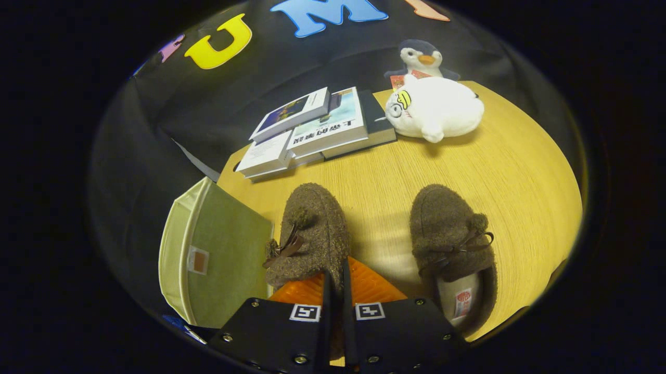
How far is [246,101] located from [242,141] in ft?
0.81

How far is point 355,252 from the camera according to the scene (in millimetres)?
233

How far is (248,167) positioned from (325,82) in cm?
46.2

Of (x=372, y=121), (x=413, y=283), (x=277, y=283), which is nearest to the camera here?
(x=277, y=283)

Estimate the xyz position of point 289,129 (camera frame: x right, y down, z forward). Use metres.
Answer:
(-0.119, -0.184, 0.384)

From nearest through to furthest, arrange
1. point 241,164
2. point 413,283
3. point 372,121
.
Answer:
point 413,283, point 372,121, point 241,164

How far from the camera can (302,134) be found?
0.34 meters

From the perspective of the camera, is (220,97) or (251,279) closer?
(251,279)

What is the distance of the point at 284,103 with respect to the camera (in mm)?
579

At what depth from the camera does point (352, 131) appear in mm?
288

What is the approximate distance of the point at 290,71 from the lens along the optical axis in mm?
456

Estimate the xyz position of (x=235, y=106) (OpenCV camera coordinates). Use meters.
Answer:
(-0.444, -0.436, 0.548)

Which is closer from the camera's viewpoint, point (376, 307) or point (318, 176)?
point (376, 307)

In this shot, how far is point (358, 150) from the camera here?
1.122 feet

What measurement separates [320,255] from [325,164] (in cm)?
27.0

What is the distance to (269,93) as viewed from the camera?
0.53 metres

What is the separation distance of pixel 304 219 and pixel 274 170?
10.56 inches

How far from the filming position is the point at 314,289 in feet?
0.31

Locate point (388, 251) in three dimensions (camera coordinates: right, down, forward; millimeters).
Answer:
(70, 91, 215)

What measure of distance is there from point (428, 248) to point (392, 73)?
0.42 m

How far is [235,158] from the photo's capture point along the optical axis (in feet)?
2.11

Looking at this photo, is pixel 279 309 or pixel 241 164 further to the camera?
pixel 241 164

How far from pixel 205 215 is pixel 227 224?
42 mm
